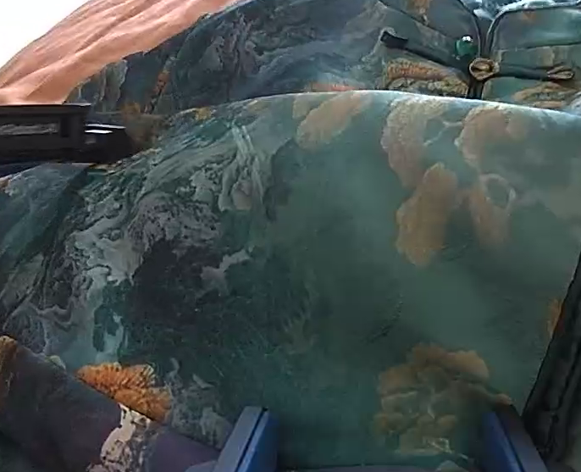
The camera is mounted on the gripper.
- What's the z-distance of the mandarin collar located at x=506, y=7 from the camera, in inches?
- 8.7 inches
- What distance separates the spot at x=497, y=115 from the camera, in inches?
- 4.4 inches
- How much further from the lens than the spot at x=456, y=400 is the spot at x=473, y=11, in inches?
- 4.8 inches
